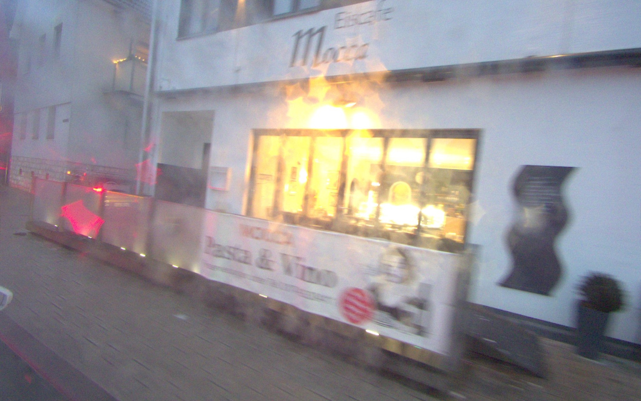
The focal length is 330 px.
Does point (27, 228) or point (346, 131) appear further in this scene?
point (27, 228)

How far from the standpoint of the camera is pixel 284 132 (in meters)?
6.41

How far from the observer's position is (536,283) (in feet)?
13.9

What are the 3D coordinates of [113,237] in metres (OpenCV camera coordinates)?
(-3.31, 0.42, 5.21)

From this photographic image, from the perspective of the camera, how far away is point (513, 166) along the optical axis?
443cm

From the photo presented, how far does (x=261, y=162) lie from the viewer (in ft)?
23.4

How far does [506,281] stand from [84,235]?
6854 millimetres

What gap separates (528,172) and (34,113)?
710 inches

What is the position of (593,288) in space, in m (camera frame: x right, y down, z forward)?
(3.02, 0.85, 3.66)

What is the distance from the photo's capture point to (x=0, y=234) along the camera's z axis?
21.2 ft

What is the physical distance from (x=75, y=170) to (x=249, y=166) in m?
8.40

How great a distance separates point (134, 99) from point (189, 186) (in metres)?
4.85

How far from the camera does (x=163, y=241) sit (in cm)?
478

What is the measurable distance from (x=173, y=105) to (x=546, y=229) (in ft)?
26.3

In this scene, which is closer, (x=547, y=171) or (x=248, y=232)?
(x=248, y=232)

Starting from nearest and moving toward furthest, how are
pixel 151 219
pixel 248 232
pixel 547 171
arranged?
pixel 248 232 < pixel 547 171 < pixel 151 219

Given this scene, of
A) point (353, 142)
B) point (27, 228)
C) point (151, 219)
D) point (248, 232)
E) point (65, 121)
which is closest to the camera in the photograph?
point (248, 232)

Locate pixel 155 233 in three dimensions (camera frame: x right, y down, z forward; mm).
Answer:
(-2448, 335, 4838)

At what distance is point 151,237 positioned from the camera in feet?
15.3

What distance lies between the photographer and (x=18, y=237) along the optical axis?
6.43 metres

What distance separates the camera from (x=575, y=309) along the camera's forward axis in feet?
13.3

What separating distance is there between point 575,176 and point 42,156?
1680cm

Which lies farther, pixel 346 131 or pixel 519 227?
pixel 346 131
